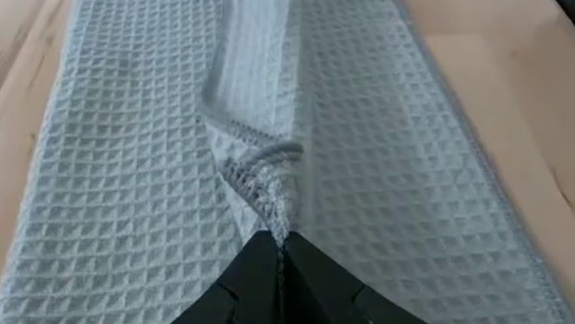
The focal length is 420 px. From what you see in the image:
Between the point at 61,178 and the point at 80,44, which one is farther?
the point at 80,44

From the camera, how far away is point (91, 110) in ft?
0.646

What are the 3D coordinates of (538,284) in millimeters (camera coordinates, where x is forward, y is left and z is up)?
(153, -87, -43)

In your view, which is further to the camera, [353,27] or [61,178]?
[353,27]

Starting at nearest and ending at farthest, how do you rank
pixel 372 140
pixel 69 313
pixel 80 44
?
pixel 69 313 < pixel 372 140 < pixel 80 44

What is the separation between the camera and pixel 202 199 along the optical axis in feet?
0.550

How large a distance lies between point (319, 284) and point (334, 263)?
0.011 metres

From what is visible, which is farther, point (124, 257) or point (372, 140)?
point (372, 140)

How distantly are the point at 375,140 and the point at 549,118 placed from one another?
8.1cm

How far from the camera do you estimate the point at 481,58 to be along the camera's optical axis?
228 millimetres

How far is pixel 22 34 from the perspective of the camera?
0.247m

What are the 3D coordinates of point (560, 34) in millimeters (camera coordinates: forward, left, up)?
(240, -144, 68)

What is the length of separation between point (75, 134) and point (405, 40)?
0.581ft

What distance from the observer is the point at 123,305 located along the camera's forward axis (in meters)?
0.140

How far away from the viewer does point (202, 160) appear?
0.593 ft

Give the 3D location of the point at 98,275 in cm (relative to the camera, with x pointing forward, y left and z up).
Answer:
(14.7, 7.0, -4.2)

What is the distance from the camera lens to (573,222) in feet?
0.557

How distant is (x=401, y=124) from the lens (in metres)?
0.199

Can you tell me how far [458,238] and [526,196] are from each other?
3.7cm

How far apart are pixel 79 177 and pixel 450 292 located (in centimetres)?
15.4

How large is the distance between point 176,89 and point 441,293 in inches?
5.92

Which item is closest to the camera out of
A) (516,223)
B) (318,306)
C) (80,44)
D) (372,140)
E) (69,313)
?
(318,306)

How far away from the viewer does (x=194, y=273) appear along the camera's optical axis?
148mm
